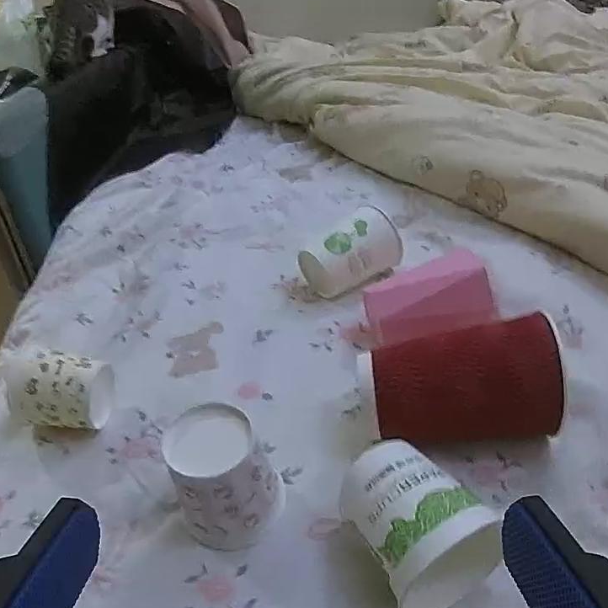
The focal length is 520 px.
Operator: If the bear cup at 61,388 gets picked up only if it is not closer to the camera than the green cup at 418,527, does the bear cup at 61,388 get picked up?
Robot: yes
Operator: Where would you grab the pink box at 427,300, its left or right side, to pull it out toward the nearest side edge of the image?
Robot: right
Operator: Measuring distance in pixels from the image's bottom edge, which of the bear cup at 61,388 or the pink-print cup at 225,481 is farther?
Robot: the bear cup
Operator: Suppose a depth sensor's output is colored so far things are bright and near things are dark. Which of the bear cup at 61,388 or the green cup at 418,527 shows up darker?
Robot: the green cup
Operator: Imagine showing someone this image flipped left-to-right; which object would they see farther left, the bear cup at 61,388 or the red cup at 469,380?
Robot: the red cup
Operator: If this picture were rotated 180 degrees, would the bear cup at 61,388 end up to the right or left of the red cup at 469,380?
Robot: right
